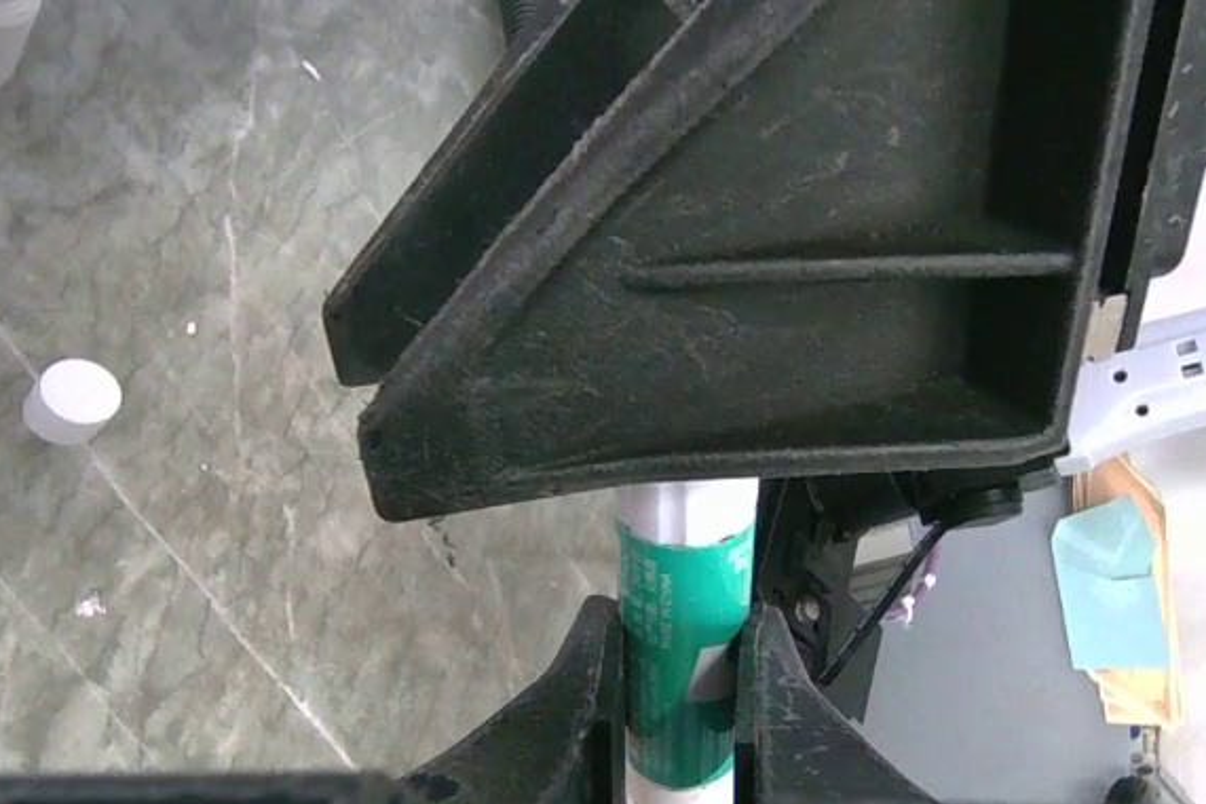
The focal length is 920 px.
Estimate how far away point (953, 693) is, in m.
0.605
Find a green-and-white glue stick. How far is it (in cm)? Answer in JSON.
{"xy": [685, 518], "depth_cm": 11.7}
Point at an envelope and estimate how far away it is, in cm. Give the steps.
Pixel: (1103, 543)
Opposite edges: (1099, 508), (1121, 667)
Size in the image = sqrt((1121 - 1099)^2 + (667 - 508)^2) = 161 px
True size ≈ 14.7 cm
Depth = focal length * true size / size in the image = 920 * 14.7 / 161 = 84.0 cm
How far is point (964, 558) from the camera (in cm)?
66.4
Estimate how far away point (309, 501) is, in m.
0.319
